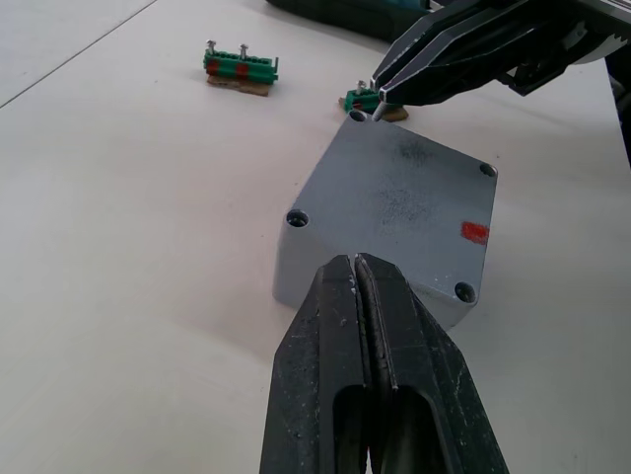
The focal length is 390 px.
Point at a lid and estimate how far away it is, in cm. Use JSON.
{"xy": [394, 197], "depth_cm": 14.4}
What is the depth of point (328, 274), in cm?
8.2
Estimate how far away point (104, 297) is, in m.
0.15
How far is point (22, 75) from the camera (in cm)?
22.3
